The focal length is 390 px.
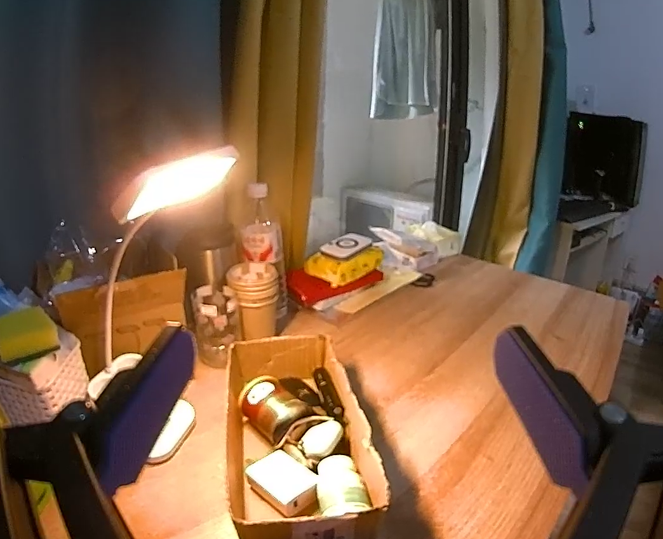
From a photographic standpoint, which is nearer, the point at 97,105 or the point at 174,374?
the point at 174,374

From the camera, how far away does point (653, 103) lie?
57.01 inches

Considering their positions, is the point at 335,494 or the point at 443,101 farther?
the point at 443,101

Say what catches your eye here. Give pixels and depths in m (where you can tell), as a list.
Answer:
- green label (342, 487): 0.297 m
- red-and-gold tin (274, 407): 0.386 m
- lit desk lamp (179, 188)
- wooden worktop (471, 385): 0.487 m
- white charger block (281, 480): 0.316 m
- cardboard box (306, 442): 0.356 m

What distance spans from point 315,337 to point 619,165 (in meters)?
1.888

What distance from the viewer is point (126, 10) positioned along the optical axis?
37.3 cm

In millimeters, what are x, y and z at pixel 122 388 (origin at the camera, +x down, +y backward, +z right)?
(29, -79, -49)

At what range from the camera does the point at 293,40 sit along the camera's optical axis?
1.813 ft

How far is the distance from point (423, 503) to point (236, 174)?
51.1 cm

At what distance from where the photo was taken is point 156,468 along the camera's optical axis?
34.5 centimetres

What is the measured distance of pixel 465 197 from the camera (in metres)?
1.430

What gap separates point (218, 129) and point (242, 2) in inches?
7.80

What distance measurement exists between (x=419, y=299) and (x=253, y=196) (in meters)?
0.359

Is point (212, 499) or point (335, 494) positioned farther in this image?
point (212, 499)

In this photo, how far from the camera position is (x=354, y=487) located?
297 millimetres

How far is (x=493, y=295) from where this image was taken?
71.8 centimetres

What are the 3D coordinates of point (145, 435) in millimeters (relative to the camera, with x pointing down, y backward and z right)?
(41, -80, -44)

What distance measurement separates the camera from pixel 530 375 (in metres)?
0.087
